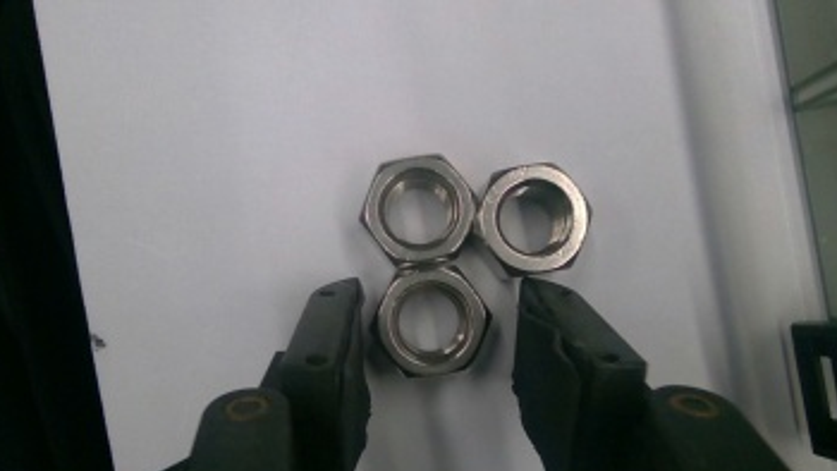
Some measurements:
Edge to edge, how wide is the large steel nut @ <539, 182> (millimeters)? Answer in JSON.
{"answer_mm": 22}
